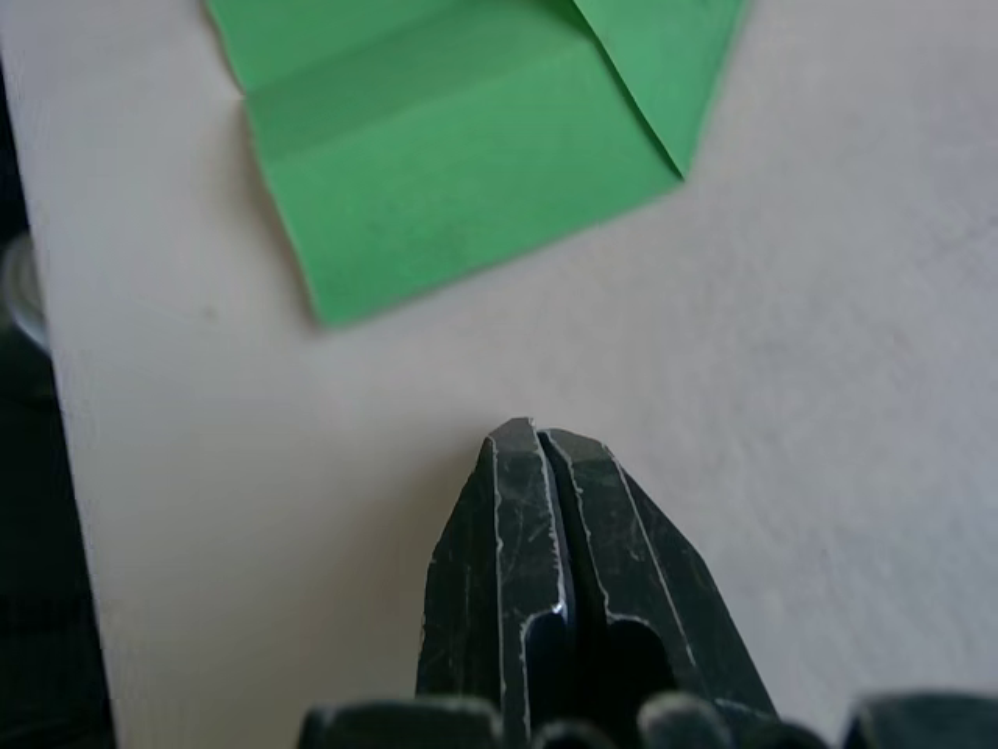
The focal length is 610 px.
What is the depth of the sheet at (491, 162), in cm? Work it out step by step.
Physical size ≈ 8.8 cm
Opposite edges: (259, 162), (690, 162)
Size in pixels = 690 - 259 = 431 px
Depth = focal length * physical size / size in pixels = 610 * 8.8 / 431 = 12.5 cm
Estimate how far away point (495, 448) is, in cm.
7.8
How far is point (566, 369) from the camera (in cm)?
11.3
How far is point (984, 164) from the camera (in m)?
0.115
